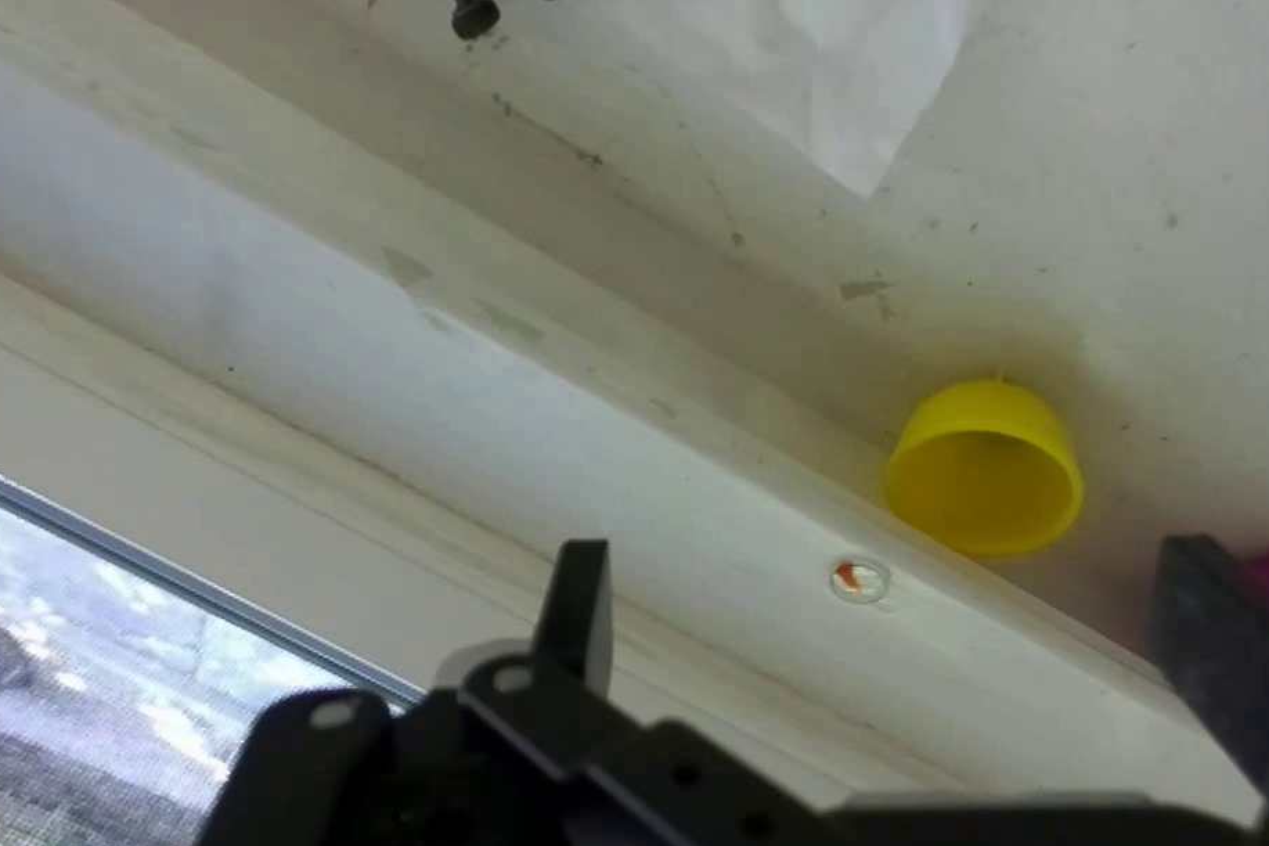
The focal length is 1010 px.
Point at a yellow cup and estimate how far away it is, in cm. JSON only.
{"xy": [986, 472], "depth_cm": 33.4}
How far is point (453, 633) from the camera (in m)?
0.313
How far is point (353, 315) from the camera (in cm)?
27.4
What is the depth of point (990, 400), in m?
0.304
